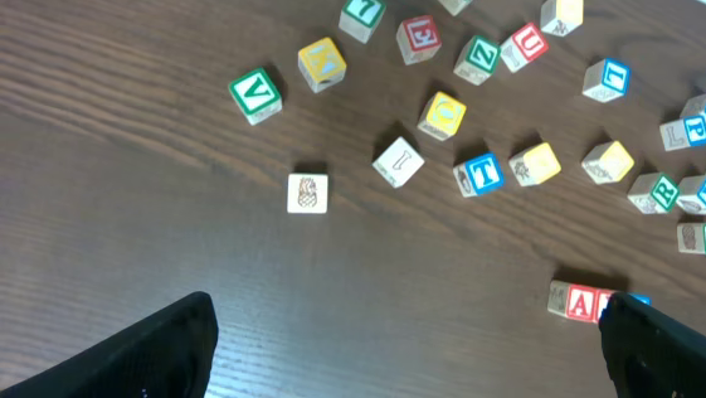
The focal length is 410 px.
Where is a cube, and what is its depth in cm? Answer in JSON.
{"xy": [398, 163], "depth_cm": 34.4}
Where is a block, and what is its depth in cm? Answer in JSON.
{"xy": [253, 90], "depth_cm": 32.2}
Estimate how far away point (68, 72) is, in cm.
31.8
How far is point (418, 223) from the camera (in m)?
0.373
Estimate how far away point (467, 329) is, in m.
0.373
